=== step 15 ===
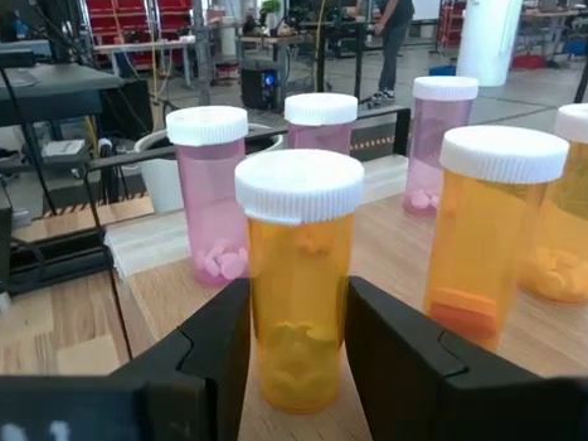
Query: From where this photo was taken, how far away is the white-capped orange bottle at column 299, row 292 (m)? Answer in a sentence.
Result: The white-capped orange bottle at column 299, row 292 lies at roughly 0.090m from the camera.
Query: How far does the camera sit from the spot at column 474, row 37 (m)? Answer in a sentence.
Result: Along the camera's viewing axis, the spot at column 474, row 37 is 5.112m out.
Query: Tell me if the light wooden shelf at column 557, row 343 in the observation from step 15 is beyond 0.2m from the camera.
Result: Nope.
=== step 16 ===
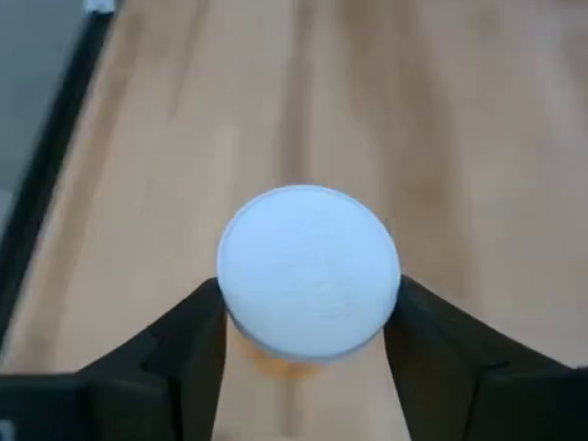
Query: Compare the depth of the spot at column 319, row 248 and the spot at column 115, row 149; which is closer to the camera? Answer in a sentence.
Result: In this photo, of the spot at column 319, row 248 and the spot at column 115, row 149, the one closer to the camera is the spot at column 319, row 248.
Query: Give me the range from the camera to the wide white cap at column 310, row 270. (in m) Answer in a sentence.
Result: The depth of the wide white cap at column 310, row 270 is 0.092m.
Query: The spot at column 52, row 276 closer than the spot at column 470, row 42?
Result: Yep.
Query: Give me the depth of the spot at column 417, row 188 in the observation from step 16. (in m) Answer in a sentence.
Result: The estimated depth of the spot at column 417, row 188 in the observation from step 16 from the camera is 0.240m.
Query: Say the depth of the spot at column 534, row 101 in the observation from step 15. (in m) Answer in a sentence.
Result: The distance from the camera to the spot at column 534, row 101 in the observation from step 15 comes out to 4.587m.
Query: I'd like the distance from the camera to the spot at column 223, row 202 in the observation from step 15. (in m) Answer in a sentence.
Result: From where the picture was taken, the spot at column 223, row 202 in the observation from step 15 is about 0.140m away.
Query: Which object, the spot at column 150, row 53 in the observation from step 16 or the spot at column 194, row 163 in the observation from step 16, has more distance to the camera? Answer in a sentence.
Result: As for the spot at column 150, row 53 in the observation from step 16 and the spot at column 194, row 163 in the observation from step 16, the farther away is the spot at column 150, row 53 in the observation from step 16.
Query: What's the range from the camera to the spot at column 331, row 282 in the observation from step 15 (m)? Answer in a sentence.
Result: The camera sees the spot at column 331, row 282 in the observation from step 15 at a depth of 0.092m.
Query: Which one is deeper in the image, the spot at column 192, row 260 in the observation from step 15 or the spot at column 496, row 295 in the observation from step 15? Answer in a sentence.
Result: Ranking the spot at column 496, row 295 in the observation from step 15 and the spot at column 192, row 260 in the observation from step 15 by depth, the farther comes out as the spot at column 192, row 260 in the observation from step 15.
